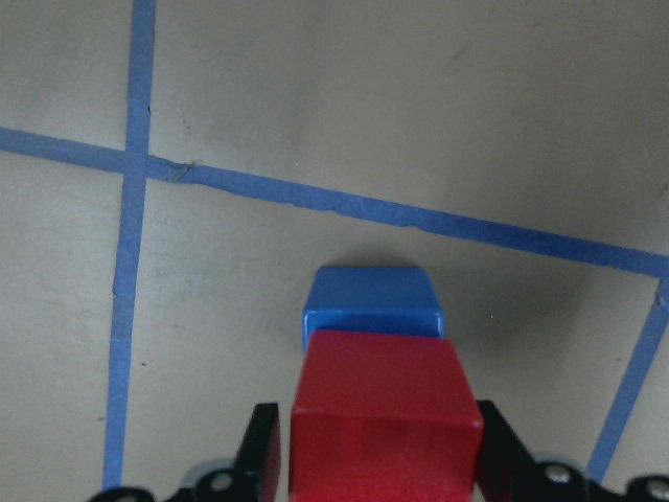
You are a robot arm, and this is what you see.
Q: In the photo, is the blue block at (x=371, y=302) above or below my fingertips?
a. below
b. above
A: b. above
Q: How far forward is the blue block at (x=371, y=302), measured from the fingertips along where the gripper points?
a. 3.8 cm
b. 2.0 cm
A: b. 2.0 cm
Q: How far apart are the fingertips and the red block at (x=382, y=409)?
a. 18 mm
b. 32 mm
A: b. 32 mm
